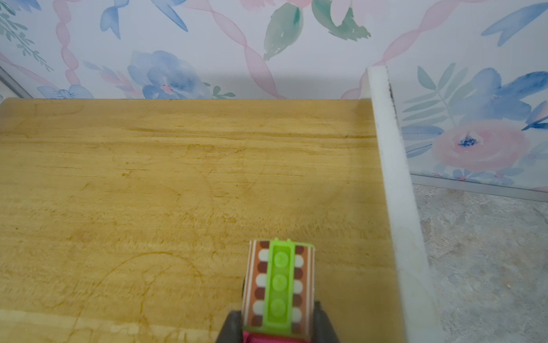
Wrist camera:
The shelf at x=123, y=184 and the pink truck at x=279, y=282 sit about 11.9 cm from each other.
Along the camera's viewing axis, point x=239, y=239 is 13.9 cm out.
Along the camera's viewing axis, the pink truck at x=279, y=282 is 9.6 cm out.
